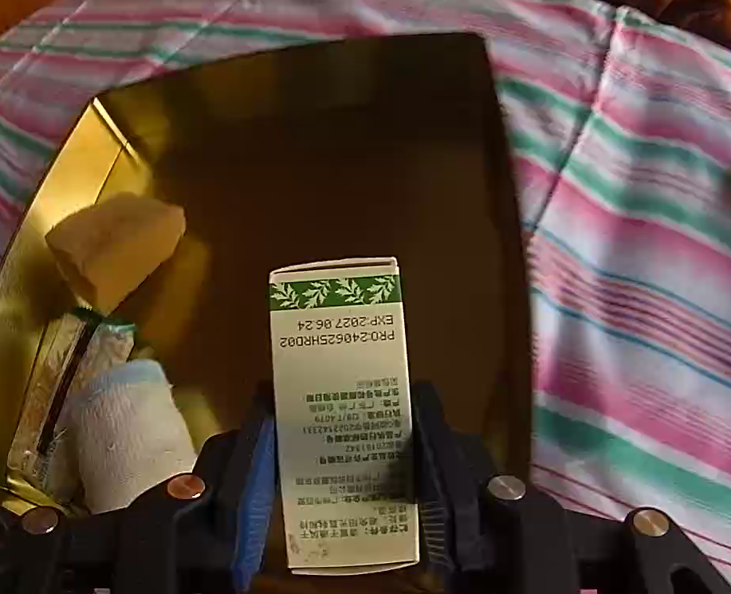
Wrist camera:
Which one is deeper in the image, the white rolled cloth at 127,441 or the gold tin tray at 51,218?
the gold tin tray
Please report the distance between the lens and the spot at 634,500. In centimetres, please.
17.0 centimetres
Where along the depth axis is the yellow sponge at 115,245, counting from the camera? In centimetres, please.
23.5 centimetres
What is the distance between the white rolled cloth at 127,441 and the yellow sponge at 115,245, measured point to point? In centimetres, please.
10.9 centimetres
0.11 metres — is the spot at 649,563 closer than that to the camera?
yes
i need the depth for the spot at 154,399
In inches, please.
7.6 inches
